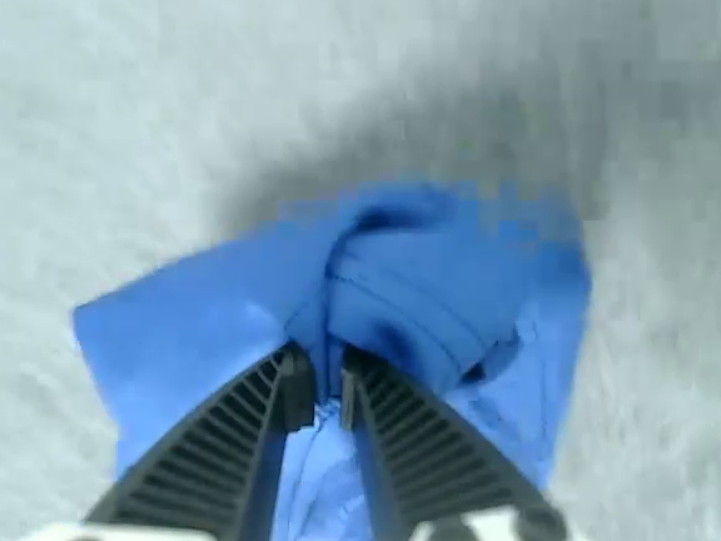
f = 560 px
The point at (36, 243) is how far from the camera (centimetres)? About 29.7cm.
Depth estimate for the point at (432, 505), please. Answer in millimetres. About 82mm.
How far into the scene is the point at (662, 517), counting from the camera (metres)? About 0.225m.
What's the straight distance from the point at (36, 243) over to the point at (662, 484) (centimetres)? About 31.3cm.
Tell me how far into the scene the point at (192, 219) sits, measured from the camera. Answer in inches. About 10.6in.
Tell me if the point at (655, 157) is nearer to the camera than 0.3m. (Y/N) Y.
